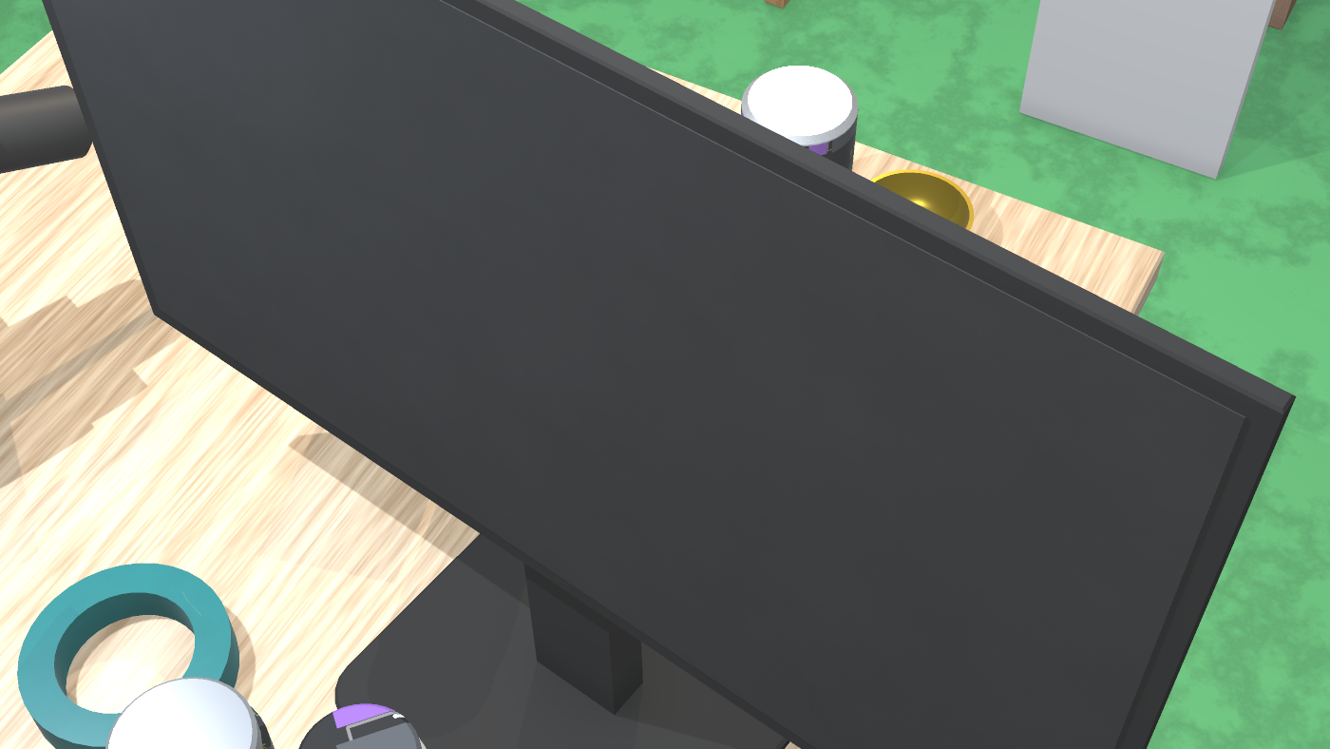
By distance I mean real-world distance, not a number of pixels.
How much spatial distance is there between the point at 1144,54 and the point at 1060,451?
6.468 ft

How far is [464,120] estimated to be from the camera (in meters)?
0.647

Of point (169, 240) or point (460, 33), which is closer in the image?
point (460, 33)

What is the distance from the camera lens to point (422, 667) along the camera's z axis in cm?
97.4

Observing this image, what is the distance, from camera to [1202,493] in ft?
1.706

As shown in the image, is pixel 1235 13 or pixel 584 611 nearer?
pixel 584 611

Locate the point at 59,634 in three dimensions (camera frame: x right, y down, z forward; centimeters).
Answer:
(-33.4, 14.3, 97.4)

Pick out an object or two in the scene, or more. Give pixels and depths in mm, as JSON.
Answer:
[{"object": "monitor", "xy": [671, 389], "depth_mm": 676}]

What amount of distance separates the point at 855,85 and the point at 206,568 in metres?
1.770

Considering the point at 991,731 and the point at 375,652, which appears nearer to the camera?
the point at 991,731

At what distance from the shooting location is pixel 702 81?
263.0 centimetres

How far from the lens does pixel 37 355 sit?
1.134 meters

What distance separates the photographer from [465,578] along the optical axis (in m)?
1.011

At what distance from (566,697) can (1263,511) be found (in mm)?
1399

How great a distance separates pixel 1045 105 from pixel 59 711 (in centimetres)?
190.6

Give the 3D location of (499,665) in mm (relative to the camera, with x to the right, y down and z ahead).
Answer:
(-91, 161, 974)

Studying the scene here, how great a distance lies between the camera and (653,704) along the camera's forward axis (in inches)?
37.71

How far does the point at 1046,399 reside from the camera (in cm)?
53.8
